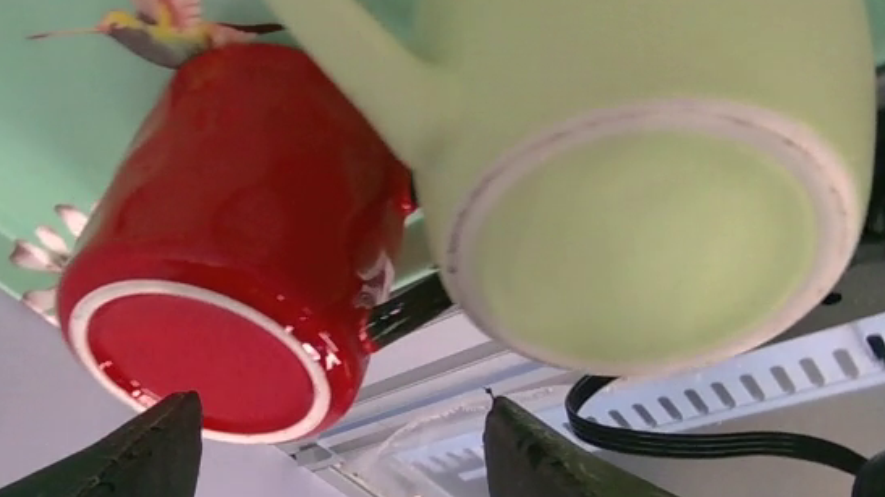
Q: If someone looks at this photo as it is, which side, right or left, should they search for the red mug at x=228, y=271?
Options: left | right
A: left
Q: If the red mug at x=228, y=271 were nudged slightly to the right in the image, would the gap between it and the pale green ceramic mug at x=625, y=106 in the photo shrink?
Options: yes | no
A: yes
Q: In 'the red mug at x=228, y=271 is ___ the camera than the pale green ceramic mug at x=625, y=106', which phrase, closer to or farther from, would make the sentence wrong?
Options: closer to | farther from
A: closer to
